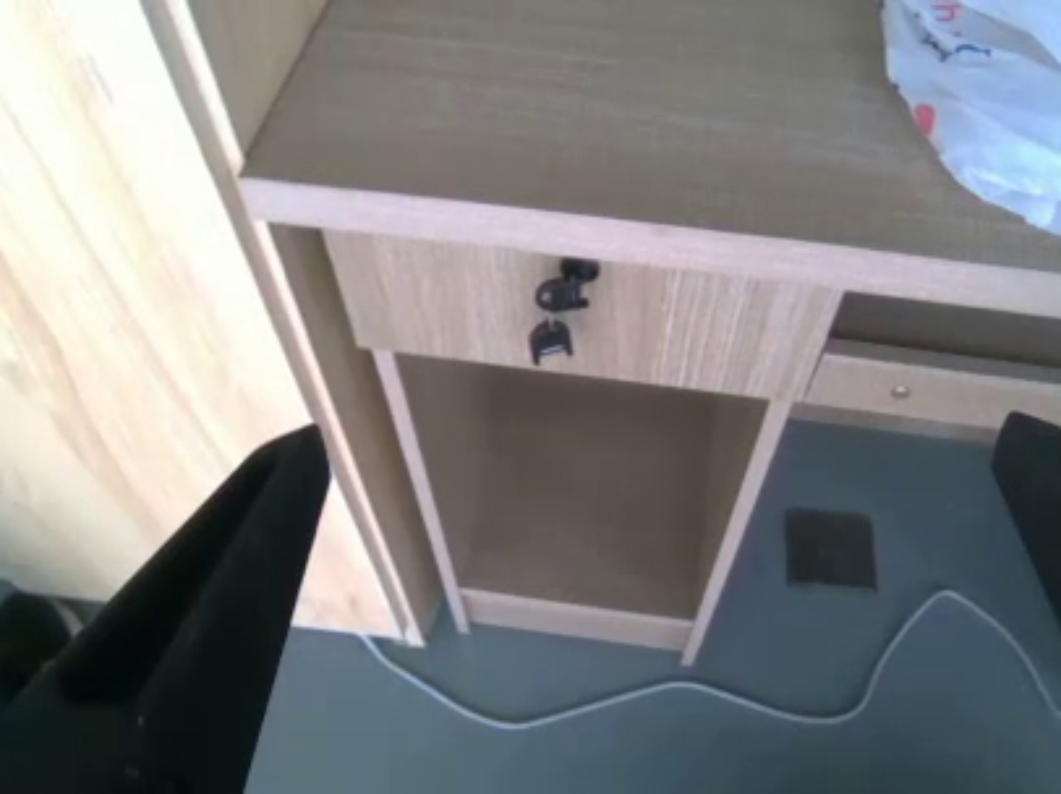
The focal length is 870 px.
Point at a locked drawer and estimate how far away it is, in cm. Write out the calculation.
Position in the image: (667, 327)
Opposite edges: (339, 288), (822, 346)
Span in the image = sqrt((822 - 339)^2 + (346 - 288)^2) = 486 px
Actual span: about 28.0 cm
Distance = focal length * actual span / span in the image = 870 * 28.0 / 486 = 50.1 cm
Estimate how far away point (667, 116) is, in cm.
46.0
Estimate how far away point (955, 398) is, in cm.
51.3
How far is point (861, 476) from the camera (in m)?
1.155
